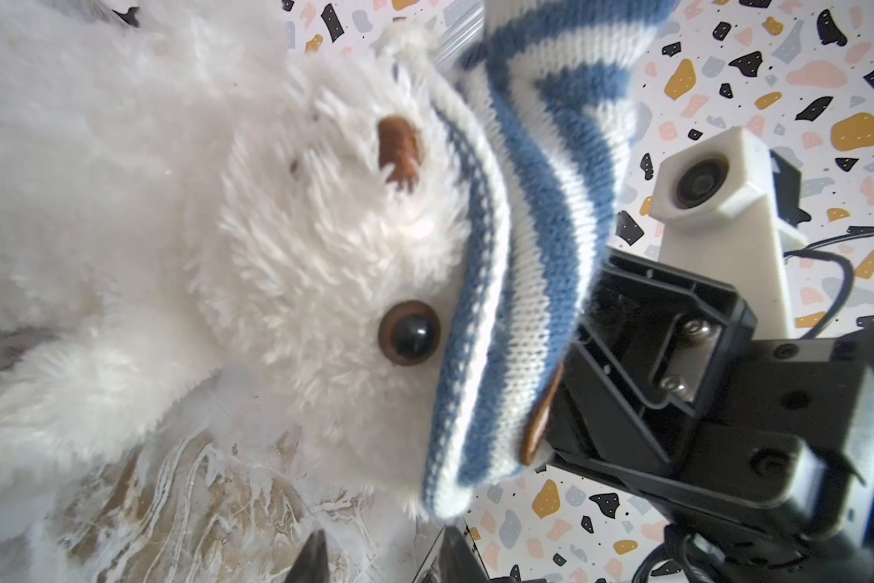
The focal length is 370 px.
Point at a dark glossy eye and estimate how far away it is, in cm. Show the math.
Location: (410, 330)
Edges: (409, 301), (409, 365)
Apparent size = 365 - 301 = 64 px
Real size ≈ 1.3 cm
Distance from the camera = focal length × real size / apparent size = 370 × 1.3 / 64 = 7.5 cm
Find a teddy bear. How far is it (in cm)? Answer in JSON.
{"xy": [229, 221], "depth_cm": 7.6}
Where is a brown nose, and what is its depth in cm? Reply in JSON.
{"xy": [399, 139], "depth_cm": 6.9}
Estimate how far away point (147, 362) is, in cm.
10.8
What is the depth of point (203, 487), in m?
0.264
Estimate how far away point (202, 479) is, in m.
0.267
